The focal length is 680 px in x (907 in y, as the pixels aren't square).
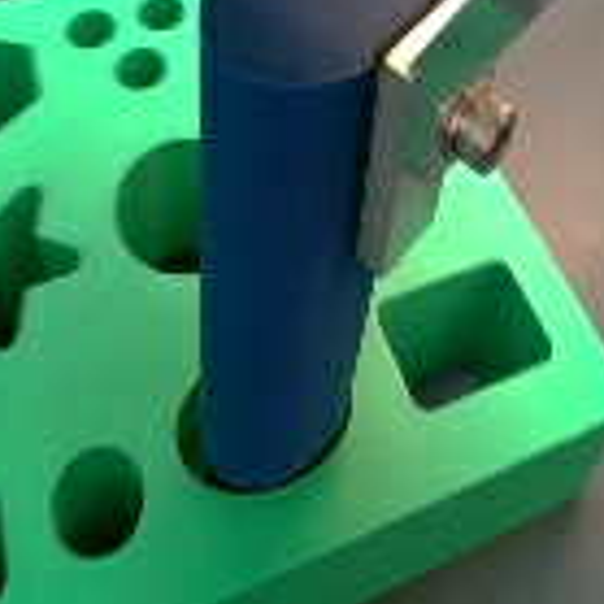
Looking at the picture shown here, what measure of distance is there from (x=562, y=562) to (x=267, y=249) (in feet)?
0.551

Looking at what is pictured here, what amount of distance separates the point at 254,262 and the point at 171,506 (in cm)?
7.9

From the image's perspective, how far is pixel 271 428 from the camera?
0.169 metres

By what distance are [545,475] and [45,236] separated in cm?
18.1

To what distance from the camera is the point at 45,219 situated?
24.1 cm

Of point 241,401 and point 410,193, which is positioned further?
point 241,401

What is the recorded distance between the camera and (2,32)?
29.0 centimetres

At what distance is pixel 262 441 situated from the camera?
0.567ft

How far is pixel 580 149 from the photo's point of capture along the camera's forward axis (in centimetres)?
35.0

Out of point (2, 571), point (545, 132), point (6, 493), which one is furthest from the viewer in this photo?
point (545, 132)

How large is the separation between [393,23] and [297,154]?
2.4 cm

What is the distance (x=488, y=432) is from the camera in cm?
21.2

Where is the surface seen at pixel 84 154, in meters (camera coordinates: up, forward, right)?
(0.043, 0.258, -0.083)

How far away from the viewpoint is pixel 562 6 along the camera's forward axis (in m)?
0.409

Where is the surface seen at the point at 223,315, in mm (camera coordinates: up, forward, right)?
(-2, 152, -18)

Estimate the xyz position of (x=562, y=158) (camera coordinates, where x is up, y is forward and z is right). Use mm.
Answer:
(54, 346, 131)

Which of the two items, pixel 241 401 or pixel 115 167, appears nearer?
pixel 241 401

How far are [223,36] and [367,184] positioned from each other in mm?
34

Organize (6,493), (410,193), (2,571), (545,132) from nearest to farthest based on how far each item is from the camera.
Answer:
(410,193)
(6,493)
(2,571)
(545,132)

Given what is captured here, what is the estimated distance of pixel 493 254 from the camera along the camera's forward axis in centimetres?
24.6

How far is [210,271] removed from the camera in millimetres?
149

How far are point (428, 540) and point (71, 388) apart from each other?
0.118m

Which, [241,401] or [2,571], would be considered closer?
[241,401]
